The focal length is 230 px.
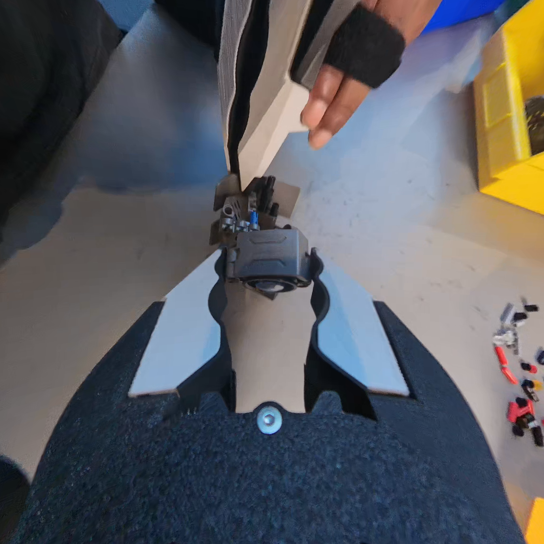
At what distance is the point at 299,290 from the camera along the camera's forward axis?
0.193m

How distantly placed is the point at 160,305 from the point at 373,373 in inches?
3.08

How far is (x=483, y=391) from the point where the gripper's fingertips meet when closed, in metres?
0.232

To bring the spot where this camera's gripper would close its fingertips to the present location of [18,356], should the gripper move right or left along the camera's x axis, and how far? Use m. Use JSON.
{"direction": "left", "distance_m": 0.159}

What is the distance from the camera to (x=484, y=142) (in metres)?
0.269

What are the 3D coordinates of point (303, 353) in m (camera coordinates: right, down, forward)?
(0.025, 0.065, 0.181)

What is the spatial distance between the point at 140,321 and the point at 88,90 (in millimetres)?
234

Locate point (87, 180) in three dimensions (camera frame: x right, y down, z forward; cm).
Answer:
(-14.4, -7.1, 17.8)

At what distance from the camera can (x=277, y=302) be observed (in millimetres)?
187

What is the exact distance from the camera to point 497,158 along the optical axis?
0.234 meters

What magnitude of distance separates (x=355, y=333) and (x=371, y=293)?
0.143 metres

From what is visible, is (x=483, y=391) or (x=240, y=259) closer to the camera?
(x=240, y=259)

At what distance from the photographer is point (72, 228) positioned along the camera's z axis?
16.8cm

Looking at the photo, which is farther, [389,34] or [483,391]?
[483,391]

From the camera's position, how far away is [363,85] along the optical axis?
11.5 cm

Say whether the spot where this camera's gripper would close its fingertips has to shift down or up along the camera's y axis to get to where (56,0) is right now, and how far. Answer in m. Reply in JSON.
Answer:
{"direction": "up", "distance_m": 0.171}

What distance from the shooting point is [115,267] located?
0.550 feet

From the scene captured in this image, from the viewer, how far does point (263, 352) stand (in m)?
0.175

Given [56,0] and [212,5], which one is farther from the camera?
[212,5]

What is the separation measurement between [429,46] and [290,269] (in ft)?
1.401

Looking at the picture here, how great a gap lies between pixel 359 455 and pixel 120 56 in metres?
0.326

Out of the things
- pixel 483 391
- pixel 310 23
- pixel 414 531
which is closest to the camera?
pixel 414 531

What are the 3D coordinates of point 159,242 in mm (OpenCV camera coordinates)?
(-88, -23, 178)

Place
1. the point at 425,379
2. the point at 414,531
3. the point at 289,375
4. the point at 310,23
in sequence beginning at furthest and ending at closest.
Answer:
the point at 289,375 → the point at 310,23 → the point at 425,379 → the point at 414,531

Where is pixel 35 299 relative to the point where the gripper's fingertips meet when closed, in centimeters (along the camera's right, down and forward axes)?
(-15.8, 3.3, 0.0)

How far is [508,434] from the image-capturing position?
0.657 feet

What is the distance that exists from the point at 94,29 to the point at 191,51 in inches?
3.16
